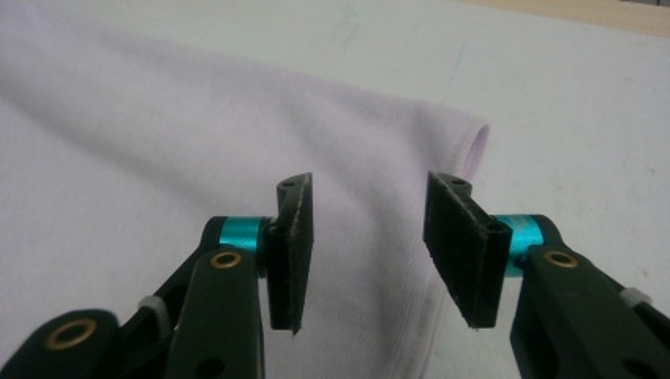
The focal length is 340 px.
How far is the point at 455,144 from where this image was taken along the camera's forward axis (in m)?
0.141

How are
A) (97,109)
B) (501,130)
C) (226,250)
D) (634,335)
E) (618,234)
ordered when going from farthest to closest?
1. (97,109)
2. (501,130)
3. (618,234)
4. (226,250)
5. (634,335)

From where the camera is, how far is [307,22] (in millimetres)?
233

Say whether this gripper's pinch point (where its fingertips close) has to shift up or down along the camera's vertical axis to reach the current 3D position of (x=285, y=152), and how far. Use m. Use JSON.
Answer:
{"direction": "up", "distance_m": 0.026}

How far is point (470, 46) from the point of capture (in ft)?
0.693

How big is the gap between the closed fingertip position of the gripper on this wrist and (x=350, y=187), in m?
0.034

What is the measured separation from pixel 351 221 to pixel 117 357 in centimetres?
9.6

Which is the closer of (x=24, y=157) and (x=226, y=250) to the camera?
(x=226, y=250)

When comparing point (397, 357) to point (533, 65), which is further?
point (533, 65)

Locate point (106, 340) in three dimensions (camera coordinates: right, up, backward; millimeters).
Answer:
(-34, -23, -51)

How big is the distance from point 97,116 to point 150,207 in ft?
0.258

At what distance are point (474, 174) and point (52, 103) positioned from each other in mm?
238

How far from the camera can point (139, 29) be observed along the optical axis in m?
0.239

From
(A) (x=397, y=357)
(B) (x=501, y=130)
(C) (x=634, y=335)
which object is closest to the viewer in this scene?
(C) (x=634, y=335)

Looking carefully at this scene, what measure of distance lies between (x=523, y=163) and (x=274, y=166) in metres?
0.118

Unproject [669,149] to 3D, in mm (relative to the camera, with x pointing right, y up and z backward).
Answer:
(160, 20, -163)

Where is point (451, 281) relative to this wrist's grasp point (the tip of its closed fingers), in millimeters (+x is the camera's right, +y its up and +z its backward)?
(20, -15, 27)

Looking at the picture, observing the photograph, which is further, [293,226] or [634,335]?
[293,226]

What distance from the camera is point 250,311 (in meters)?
0.055

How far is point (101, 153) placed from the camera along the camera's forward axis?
17.6 cm

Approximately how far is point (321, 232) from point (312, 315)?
3.1 cm

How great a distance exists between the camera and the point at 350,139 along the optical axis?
15.8 centimetres

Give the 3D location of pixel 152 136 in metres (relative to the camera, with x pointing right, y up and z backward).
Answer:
(-0.096, 0.029, -0.181)

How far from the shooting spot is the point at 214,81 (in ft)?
0.653

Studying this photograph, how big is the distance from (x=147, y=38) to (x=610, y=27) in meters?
0.300

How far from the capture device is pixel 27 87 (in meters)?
0.209

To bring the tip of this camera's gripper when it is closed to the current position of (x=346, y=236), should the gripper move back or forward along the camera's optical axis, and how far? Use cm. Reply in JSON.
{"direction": "forward", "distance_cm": 2.5}
